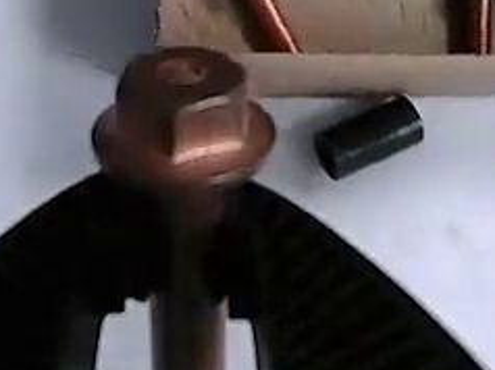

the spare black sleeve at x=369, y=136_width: 18 millimetres.
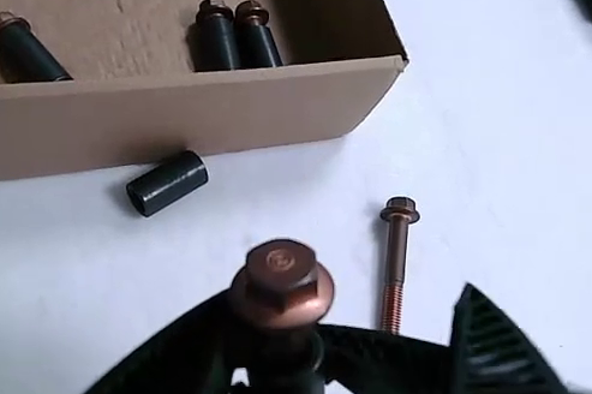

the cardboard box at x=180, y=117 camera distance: 231 millimetres.
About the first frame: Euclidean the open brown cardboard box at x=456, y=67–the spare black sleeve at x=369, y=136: 48 millimetres.
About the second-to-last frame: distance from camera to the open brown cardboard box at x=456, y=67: 275 millimetres.
